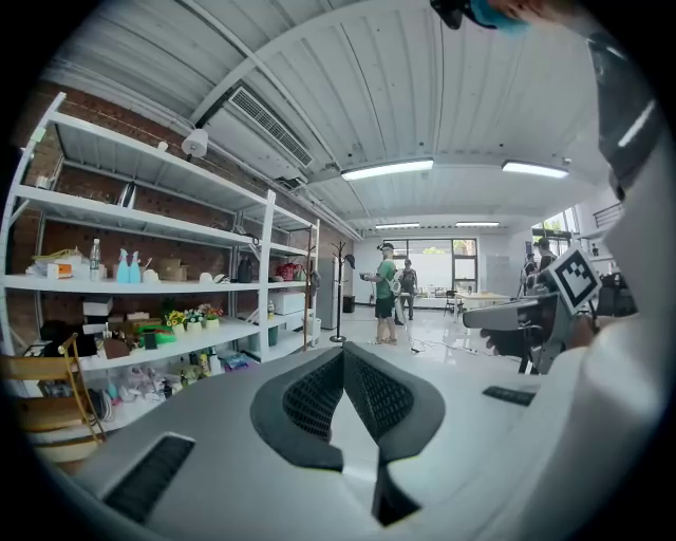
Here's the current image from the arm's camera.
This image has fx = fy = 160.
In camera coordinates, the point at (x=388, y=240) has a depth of five hundred eighty centimetres.
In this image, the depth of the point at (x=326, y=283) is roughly three hundred fifteen centimetres.
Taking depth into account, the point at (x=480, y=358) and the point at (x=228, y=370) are three hundred eight centimetres apart.
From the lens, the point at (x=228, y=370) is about one hundred sixteen centimetres away.
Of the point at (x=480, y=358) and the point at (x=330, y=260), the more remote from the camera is the point at (x=330, y=260).
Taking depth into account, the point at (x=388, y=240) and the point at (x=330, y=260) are three hundred forty-five centimetres apart.
